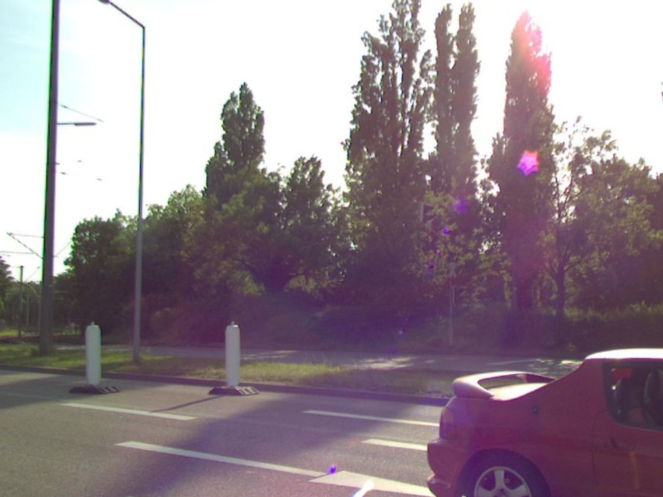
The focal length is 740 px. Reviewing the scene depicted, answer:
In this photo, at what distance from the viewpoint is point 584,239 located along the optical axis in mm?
29356

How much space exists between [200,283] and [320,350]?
15.9 meters

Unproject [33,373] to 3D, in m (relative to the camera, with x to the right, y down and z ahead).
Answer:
(-7.23, 2.99, 18.83)

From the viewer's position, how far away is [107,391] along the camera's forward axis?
1506 centimetres

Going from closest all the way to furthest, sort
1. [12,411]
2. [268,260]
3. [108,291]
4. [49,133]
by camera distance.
[12,411], [49,133], [268,260], [108,291]

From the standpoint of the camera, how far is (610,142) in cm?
3320

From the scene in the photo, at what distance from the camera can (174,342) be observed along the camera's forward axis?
152ft

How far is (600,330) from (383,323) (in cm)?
1105

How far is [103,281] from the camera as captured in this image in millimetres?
62322

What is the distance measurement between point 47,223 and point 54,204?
5.45 metres

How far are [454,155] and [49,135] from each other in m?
42.0

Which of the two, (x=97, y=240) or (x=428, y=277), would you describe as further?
(x=97, y=240)

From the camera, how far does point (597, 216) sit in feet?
96.9

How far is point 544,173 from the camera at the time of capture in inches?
1309

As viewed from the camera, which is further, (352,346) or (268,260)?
(268,260)

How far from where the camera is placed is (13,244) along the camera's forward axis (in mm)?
51334

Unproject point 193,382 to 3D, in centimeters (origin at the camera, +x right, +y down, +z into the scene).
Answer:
(-278, 267, 1541)

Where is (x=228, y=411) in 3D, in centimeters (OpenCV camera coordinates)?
(-156, 245, 1156)

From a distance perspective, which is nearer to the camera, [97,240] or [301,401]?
[301,401]

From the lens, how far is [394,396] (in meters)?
12.2

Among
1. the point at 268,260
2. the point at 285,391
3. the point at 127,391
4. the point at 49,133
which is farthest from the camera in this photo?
the point at 268,260

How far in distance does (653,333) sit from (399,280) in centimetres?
1183

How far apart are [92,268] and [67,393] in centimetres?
5077
